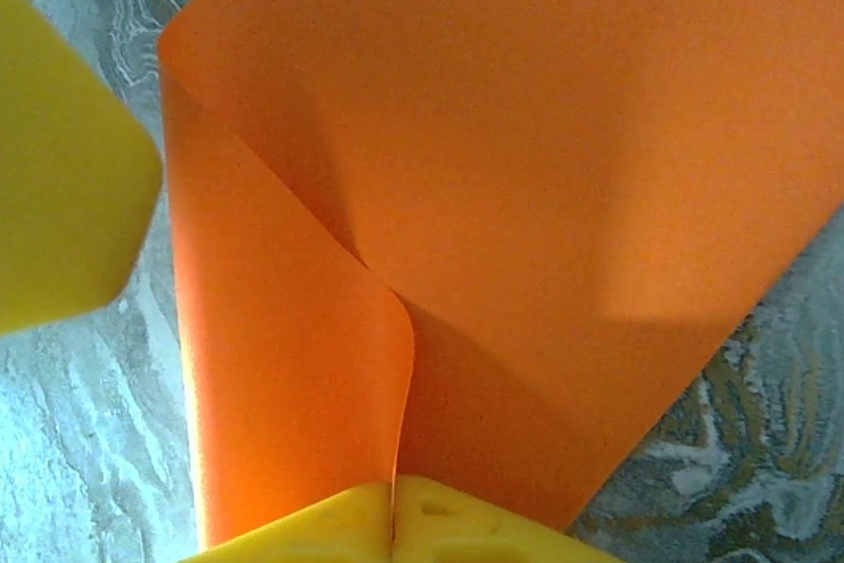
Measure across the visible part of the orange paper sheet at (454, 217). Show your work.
Physical size: about 10.0 cm
Opposite edges: (174, 217), (825, 217)
Size in the image = 825 - 174 = 651 px
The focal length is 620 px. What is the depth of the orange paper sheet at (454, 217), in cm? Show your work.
Depth = focal length * physical size / size in the image = 620 * 10.0 / 651 = 9.5 cm
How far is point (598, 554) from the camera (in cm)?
6.7
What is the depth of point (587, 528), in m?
0.086
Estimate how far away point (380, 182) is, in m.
0.097
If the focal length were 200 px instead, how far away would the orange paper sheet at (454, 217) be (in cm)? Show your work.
Depth = focal length * physical size / size in the image = 200 * 10.0 / 651 = 3.1 cm
